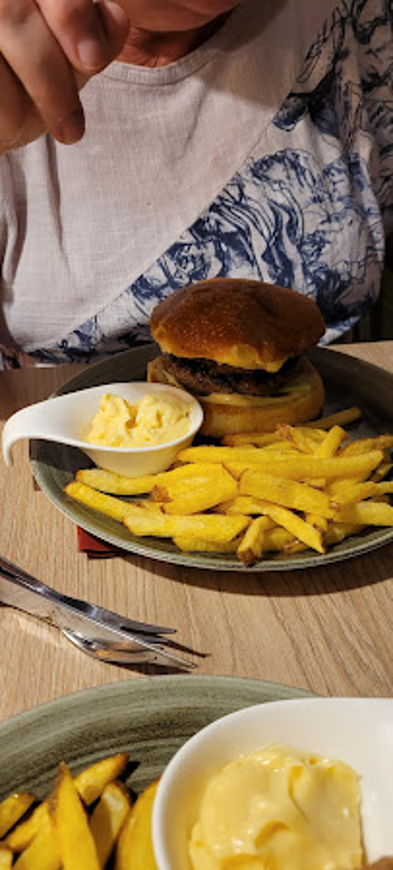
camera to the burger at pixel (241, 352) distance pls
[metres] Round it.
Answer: ~0.79 metres
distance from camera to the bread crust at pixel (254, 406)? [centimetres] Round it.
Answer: ~81 centimetres
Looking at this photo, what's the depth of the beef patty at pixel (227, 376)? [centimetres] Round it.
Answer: ~82 centimetres
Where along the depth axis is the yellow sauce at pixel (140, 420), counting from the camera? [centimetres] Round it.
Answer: ~76 centimetres
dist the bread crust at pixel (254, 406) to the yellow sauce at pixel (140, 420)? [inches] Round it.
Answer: ~4 inches
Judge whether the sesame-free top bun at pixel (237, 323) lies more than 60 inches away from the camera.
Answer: No
